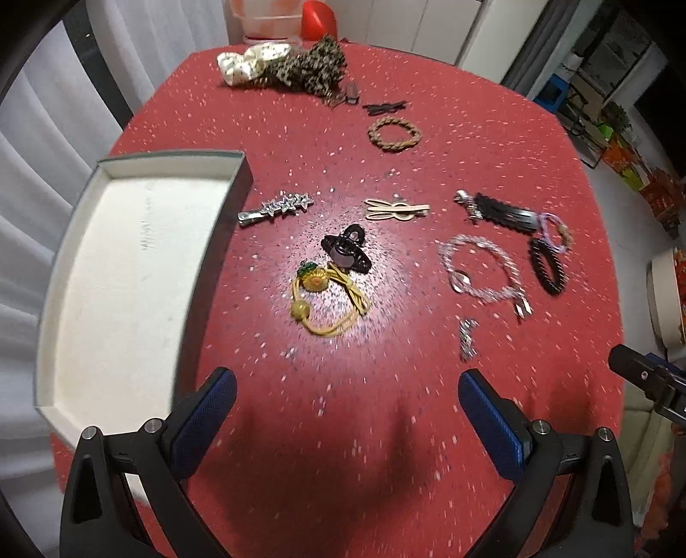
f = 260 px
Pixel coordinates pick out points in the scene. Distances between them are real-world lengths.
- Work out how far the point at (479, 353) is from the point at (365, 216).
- ~150 millimetres
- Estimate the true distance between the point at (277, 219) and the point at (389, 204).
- ~96 millimetres
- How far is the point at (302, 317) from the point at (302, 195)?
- ~105 millimetres
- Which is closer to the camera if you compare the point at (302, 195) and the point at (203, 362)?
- the point at (203, 362)
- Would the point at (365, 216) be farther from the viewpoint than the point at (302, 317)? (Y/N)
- Y
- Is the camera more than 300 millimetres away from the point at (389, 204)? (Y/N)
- N
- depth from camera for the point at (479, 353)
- ~195 millimetres
